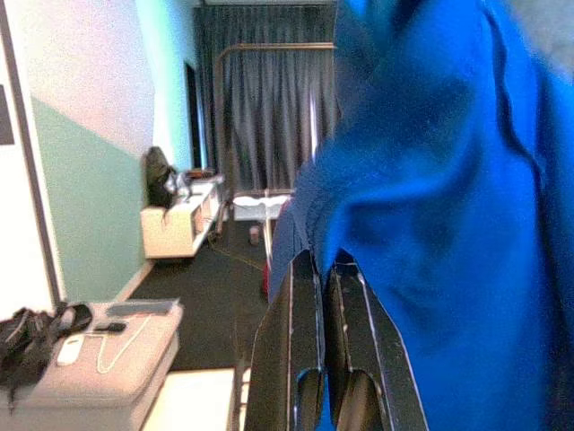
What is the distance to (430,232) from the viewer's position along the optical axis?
4.24 inches

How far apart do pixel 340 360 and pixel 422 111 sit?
0.069 meters

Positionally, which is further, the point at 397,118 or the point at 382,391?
the point at 397,118

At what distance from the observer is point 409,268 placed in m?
0.109

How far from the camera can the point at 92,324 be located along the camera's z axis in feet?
3.757

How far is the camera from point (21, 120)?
1194mm

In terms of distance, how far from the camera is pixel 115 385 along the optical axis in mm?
932

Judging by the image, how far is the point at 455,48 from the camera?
3.82 inches

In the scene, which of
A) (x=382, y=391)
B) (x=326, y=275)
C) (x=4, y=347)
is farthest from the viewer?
(x=4, y=347)

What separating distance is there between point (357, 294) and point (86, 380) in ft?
3.575

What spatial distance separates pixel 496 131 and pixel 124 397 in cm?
107.5

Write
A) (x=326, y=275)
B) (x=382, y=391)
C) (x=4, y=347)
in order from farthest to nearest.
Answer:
(x=4, y=347), (x=326, y=275), (x=382, y=391)

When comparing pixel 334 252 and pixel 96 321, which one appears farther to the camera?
pixel 96 321

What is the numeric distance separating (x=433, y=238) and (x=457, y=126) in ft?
0.108

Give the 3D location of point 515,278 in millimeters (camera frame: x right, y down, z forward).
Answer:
(72, 21, 114)

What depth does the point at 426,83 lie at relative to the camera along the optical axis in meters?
0.097

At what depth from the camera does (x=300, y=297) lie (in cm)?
7.7

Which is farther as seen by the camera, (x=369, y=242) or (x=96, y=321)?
(x=96, y=321)

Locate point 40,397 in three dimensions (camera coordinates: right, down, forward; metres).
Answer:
(-0.625, 0.463, 0.912)

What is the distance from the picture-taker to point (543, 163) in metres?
0.119

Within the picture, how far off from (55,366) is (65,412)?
11.8 centimetres

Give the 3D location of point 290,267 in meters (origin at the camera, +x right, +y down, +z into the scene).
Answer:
(0.000, 0.012, 0.084)

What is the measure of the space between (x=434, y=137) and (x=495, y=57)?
1.46 inches
